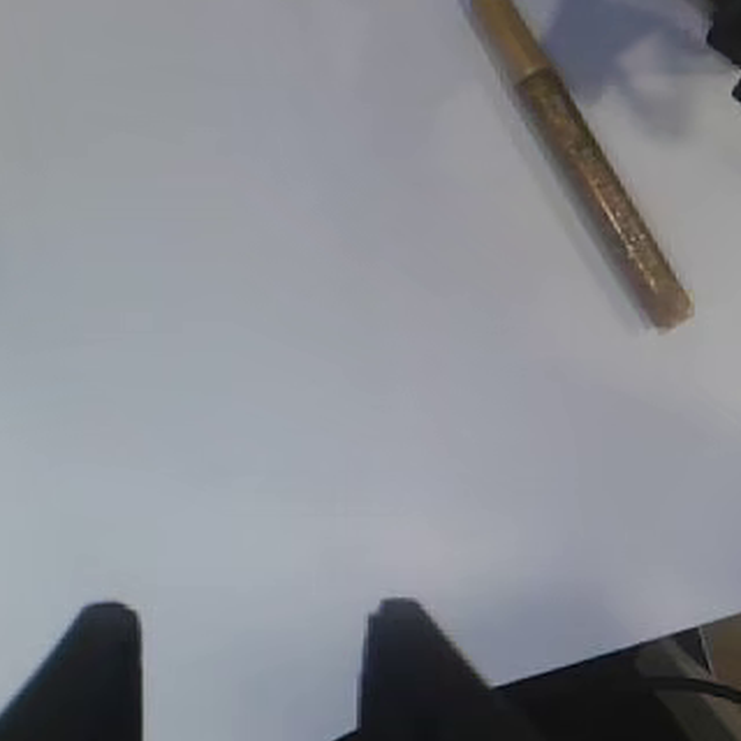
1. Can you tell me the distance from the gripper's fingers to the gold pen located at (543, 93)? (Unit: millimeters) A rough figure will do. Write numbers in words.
Three hundred two millimetres.
